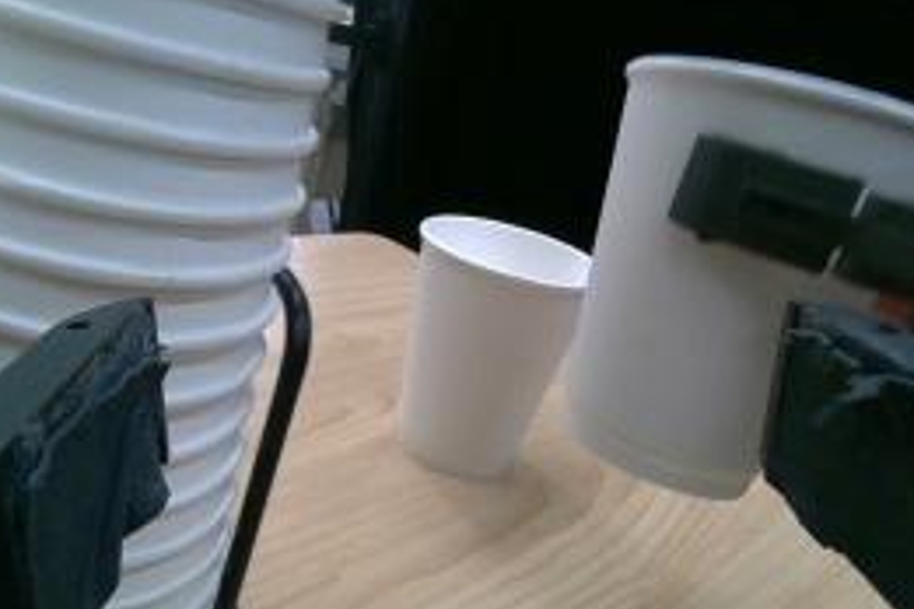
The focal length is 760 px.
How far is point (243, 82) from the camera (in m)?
0.140
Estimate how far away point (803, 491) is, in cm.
9.2
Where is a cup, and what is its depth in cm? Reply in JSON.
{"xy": [499, 292], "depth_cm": 32.4}
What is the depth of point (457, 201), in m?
1.551
